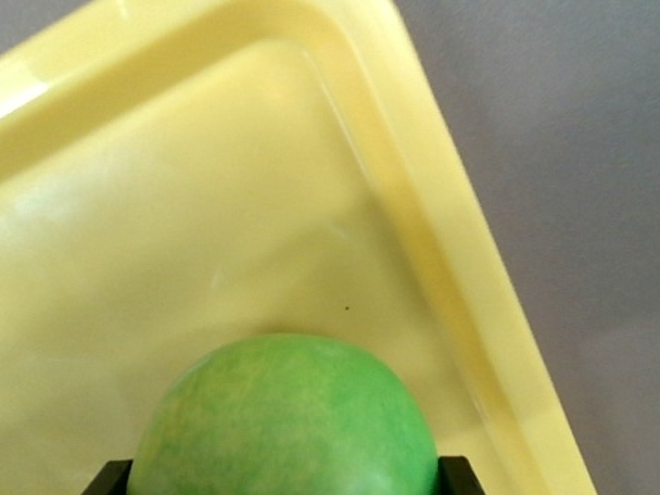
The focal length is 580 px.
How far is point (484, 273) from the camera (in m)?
0.16
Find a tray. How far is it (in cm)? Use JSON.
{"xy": [213, 161], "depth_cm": 17.7}
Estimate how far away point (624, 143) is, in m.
0.18
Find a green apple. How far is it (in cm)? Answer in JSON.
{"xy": [283, 486], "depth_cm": 12.4}
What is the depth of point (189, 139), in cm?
17.5
